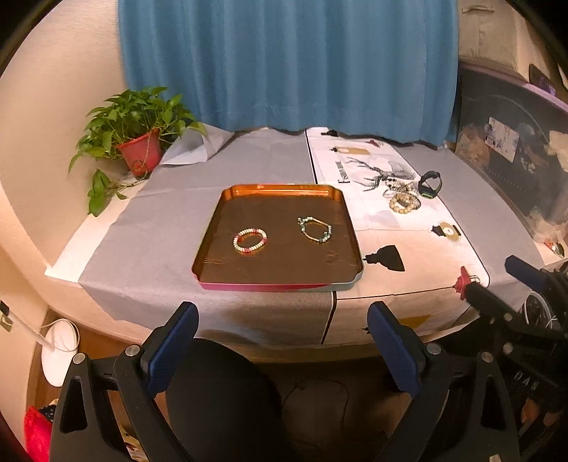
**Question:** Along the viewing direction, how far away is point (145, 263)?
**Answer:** Point (145, 263) sits about 340 millimeters away.

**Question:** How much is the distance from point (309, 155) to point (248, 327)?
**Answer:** Approximately 500 millimeters.

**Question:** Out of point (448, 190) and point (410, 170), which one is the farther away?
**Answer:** It would be point (410, 170).

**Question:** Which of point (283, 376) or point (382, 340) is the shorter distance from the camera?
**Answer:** Going with point (382, 340).

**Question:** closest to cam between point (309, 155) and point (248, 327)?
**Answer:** Point (248, 327), I think.

